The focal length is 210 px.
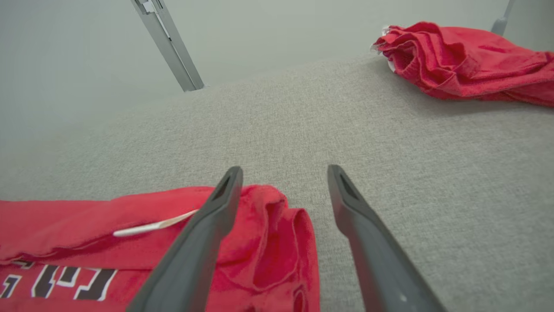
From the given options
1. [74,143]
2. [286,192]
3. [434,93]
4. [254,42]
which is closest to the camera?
[286,192]

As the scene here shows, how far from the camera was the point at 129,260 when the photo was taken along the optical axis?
14.5cm

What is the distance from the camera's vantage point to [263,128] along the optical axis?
0.231 metres

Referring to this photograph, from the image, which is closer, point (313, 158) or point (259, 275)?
point (259, 275)

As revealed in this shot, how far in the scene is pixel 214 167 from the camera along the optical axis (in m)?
0.203

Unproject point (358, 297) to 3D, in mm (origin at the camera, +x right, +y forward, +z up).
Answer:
(45, 114, -77)

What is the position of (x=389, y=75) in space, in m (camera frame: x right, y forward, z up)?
(0.139, 0.258, 0.097)

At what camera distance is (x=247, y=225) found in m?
0.144

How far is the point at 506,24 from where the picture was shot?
622 millimetres

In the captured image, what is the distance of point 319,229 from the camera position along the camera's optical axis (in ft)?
0.469

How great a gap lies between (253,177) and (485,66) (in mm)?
222

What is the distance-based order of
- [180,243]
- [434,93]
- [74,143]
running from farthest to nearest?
[74,143], [434,93], [180,243]

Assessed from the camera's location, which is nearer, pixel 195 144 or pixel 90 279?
pixel 90 279

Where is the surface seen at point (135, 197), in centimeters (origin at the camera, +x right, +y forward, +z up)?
(-11.2, 16.9, -3.4)

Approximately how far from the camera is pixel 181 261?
0.060 m

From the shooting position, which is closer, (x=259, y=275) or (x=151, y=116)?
(x=259, y=275)

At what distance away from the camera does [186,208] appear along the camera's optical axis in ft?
0.520

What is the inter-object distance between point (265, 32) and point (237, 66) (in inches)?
5.17

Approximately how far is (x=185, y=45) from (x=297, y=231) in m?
0.665

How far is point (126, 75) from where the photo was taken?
25.94 inches

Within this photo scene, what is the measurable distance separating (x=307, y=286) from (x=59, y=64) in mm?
904

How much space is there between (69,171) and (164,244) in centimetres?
21.6

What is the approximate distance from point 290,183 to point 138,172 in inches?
6.49
